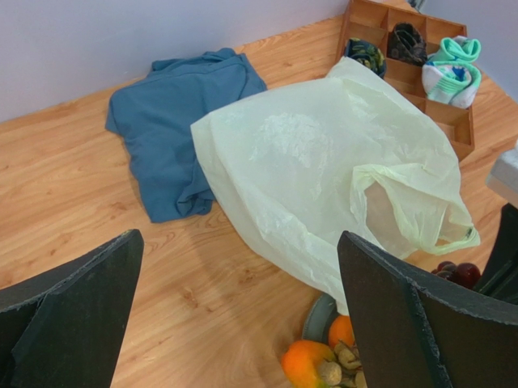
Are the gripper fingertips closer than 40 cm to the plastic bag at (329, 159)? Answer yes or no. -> yes
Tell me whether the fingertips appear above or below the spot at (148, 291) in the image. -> above
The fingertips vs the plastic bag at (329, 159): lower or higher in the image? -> lower
